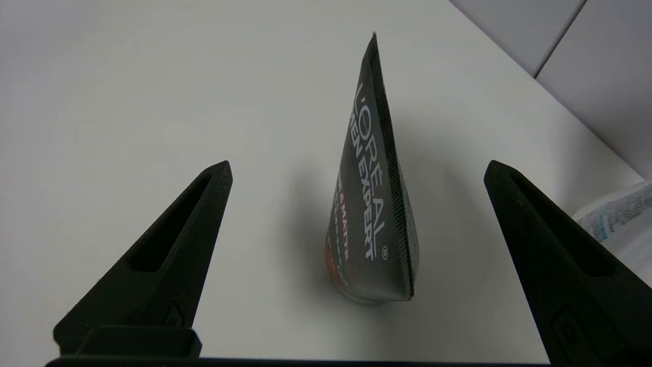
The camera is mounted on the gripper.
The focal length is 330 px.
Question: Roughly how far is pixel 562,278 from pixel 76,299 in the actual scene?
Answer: 24.7 cm.

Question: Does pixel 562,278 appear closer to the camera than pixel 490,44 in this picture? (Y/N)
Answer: Y.

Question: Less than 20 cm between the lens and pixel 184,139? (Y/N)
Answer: N.

